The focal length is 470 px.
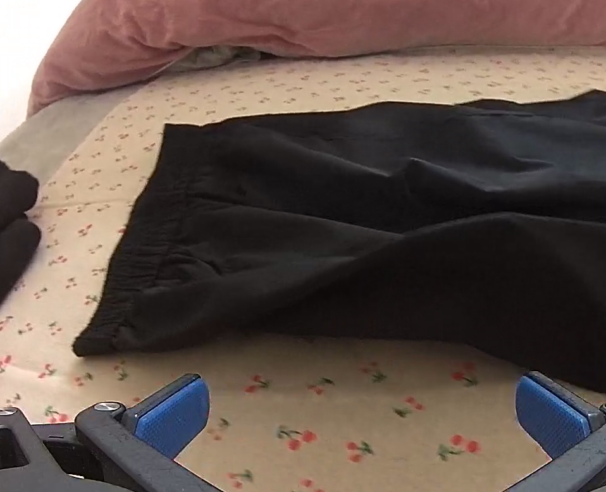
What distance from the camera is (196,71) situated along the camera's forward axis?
0.71 metres

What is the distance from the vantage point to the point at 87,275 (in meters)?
0.35

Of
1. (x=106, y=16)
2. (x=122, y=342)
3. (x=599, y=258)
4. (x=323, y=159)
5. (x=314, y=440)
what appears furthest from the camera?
(x=106, y=16)

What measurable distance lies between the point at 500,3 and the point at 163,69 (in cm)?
51.6

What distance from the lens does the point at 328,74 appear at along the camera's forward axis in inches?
23.22

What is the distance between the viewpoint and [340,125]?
441mm

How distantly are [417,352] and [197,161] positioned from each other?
0.894ft

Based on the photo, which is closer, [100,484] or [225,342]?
[100,484]

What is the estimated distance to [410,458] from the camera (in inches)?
7.87

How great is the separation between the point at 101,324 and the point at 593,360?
0.29 metres

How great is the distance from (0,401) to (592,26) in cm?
81.2

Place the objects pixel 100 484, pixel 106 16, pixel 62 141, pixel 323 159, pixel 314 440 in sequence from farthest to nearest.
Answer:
1. pixel 106 16
2. pixel 62 141
3. pixel 323 159
4. pixel 314 440
5. pixel 100 484

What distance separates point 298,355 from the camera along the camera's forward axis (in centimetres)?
25.9

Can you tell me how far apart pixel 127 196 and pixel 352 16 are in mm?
384

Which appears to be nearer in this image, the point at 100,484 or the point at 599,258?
the point at 100,484

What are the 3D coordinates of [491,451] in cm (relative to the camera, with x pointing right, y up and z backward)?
(8.6, -9.6, -19.3)

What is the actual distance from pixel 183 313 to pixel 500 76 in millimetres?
478

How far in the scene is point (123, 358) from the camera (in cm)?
28.1

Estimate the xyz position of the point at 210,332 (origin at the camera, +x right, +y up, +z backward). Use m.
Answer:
(-0.048, -0.044, -0.237)

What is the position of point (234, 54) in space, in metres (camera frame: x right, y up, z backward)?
(-0.111, 0.294, -0.687)

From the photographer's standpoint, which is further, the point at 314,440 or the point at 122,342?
the point at 122,342

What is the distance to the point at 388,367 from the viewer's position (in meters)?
0.24

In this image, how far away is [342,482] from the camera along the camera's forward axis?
0.647 ft
